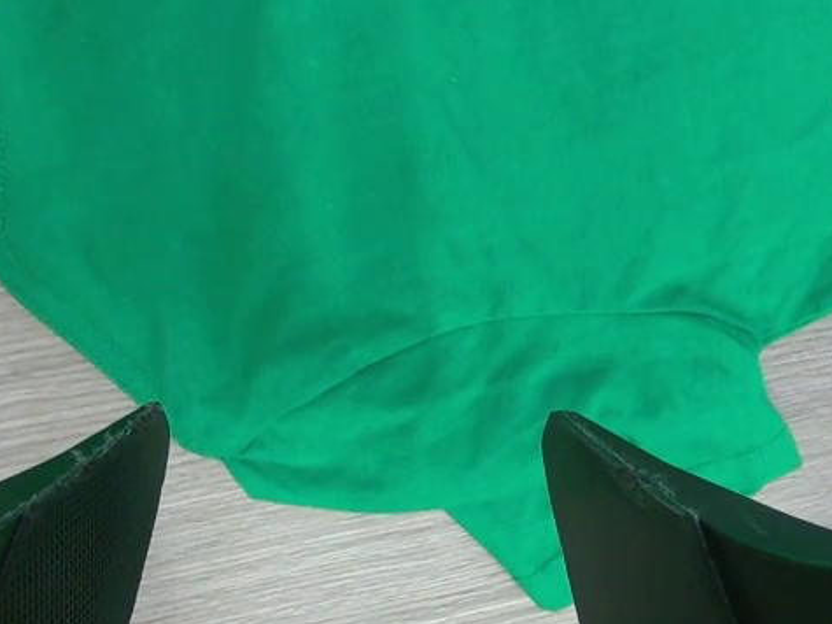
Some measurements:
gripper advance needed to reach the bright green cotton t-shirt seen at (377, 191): 3.8 inches.
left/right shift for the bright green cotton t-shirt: 0.2 inches right.
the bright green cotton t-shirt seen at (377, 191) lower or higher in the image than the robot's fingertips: Higher.
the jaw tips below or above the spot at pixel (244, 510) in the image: Above.
